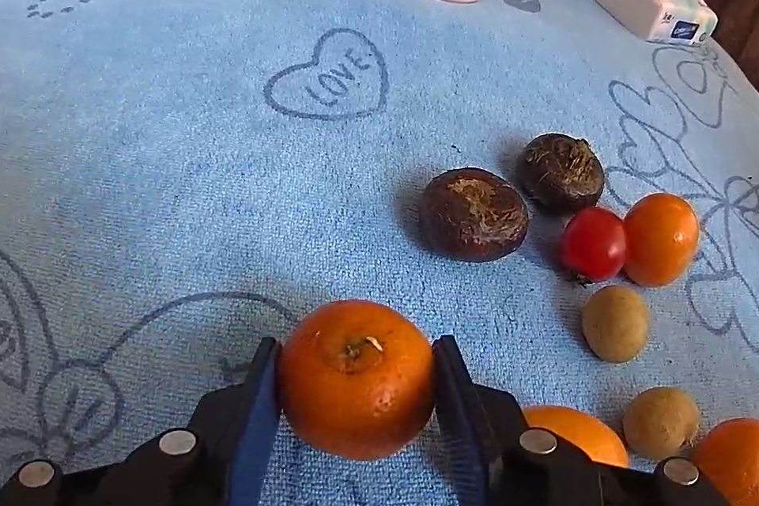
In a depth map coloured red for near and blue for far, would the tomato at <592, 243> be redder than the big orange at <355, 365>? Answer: no
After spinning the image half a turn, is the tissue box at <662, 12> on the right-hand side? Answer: no
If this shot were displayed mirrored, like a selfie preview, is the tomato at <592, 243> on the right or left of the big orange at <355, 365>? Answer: left
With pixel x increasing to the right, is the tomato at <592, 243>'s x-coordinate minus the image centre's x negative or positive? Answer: positive
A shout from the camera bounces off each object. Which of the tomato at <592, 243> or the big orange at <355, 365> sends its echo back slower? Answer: the tomato
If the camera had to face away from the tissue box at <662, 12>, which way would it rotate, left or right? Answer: left
